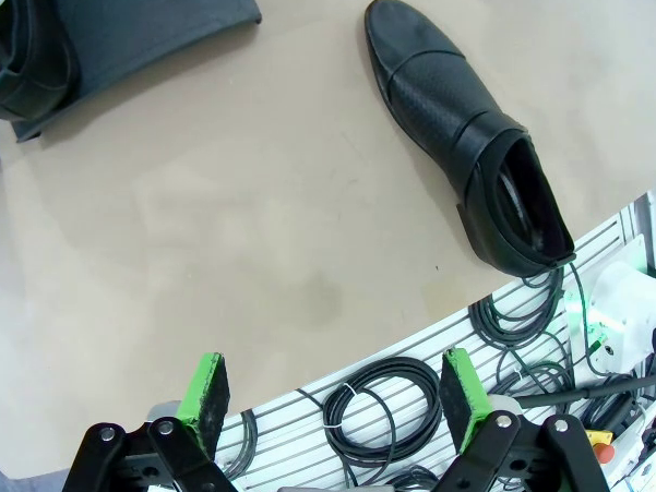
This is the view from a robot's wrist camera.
<question>Estimate depth: the stand located at (159,23).
a) 23.6 centimetres
b) 45.5 centimetres
c) 87.4 centimetres</question>
<answer>a) 23.6 centimetres</answer>
<question>Camera-to-shoe located at (464,139) range?
a) 50.0 centimetres
b) 27.5 centimetres</question>
<answer>b) 27.5 centimetres</answer>
<question>Are the camera and the spot at (295,403) more than 90 centimetres apart?
a) Yes
b) No</question>
<answer>b) No</answer>
<question>which is nearer, the spot at (362,189) or the spot at (437,381)
a) the spot at (437,381)
b) the spot at (362,189)</question>
<answer>b) the spot at (362,189)</answer>
<question>Depth estimate for the spot at (618,316), please.
a) 11.0 centimetres
b) 50.1 centimetres
c) 23.5 centimetres</question>
<answer>b) 50.1 centimetres</answer>
